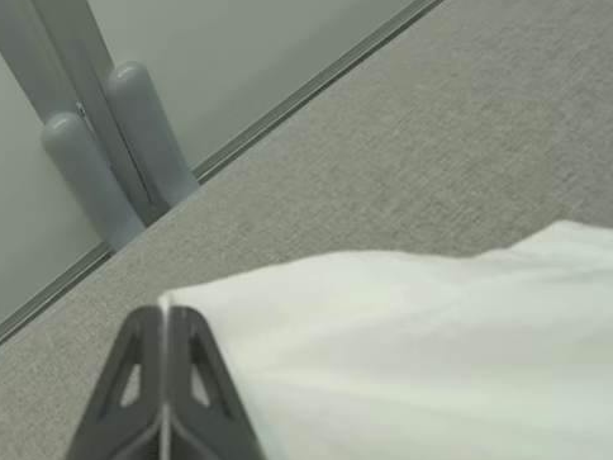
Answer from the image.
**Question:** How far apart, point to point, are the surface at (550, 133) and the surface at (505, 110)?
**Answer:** 2.2 centimeters

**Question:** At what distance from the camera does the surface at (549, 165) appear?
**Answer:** 26.1 centimeters

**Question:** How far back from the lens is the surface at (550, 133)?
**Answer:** 27.2 centimeters

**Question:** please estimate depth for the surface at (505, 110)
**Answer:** 28.6 centimeters

